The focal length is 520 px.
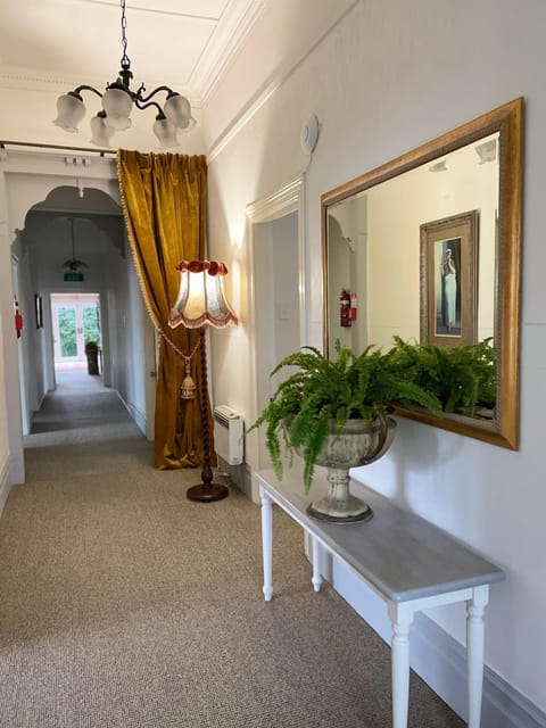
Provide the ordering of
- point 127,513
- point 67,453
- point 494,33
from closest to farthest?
point 494,33 < point 127,513 < point 67,453

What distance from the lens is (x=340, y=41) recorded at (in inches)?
86.7

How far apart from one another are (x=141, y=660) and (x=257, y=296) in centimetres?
227

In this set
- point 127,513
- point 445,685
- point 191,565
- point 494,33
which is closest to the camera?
point 494,33

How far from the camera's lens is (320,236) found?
2.53 metres

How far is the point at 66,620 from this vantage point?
2396 mm

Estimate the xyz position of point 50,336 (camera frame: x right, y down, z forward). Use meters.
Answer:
(-4.52, -0.57, 10.57)

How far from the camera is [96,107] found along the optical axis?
4176mm

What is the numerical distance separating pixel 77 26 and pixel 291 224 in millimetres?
1840

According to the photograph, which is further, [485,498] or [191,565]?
[191,565]

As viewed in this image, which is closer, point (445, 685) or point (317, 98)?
point (445, 685)

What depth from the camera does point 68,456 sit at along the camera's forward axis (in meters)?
5.25

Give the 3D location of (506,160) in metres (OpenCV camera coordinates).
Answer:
(0.62, -0.54, 1.39)

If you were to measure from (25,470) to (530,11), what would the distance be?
16.0 feet

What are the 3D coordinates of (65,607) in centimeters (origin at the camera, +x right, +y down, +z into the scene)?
(-100, 117, 250)

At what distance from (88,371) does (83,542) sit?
36.6 feet

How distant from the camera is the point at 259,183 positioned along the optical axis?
3279 millimetres

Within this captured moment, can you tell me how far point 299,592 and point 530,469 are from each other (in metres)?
1.55

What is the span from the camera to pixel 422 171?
69.2 inches

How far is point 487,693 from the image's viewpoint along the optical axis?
62.8 inches

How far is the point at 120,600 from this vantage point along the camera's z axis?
256 cm

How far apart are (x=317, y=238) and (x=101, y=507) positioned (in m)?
2.57

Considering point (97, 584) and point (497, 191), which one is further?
point (97, 584)
